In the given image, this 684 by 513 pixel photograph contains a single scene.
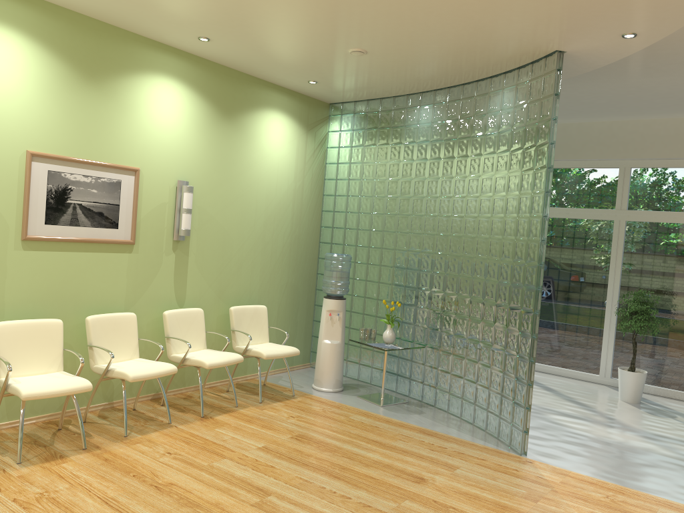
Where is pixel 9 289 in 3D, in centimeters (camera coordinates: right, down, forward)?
(-257, 26, 457)

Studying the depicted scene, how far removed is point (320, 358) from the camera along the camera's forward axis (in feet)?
21.3

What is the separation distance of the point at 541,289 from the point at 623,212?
3683 millimetres

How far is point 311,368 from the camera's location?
752cm

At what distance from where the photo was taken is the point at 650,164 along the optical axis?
7.64m

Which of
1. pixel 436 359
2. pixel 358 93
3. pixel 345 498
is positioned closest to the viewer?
pixel 345 498

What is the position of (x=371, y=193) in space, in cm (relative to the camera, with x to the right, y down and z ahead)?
(35, -75, 700)

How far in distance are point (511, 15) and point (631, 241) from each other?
470 cm

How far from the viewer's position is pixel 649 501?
4214mm

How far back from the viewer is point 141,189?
17.8 ft

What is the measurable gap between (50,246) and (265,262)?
249 cm

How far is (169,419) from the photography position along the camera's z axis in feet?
16.5

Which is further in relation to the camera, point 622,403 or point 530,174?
point 622,403

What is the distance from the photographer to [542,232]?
4871 mm

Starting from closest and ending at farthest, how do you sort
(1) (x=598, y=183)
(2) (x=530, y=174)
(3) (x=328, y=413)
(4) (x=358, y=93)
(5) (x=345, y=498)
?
(5) (x=345, y=498), (2) (x=530, y=174), (3) (x=328, y=413), (4) (x=358, y=93), (1) (x=598, y=183)

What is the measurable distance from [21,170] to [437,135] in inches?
156

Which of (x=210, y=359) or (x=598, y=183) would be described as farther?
(x=598, y=183)

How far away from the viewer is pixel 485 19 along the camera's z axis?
4.27m

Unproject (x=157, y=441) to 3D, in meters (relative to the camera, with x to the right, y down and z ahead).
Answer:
(-1.43, 1.44, 4.61)

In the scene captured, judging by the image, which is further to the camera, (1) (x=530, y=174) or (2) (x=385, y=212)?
(2) (x=385, y=212)

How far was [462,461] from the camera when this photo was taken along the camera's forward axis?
4.70 m

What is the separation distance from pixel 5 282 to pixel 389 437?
11.0ft

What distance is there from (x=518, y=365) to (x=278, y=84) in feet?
13.0
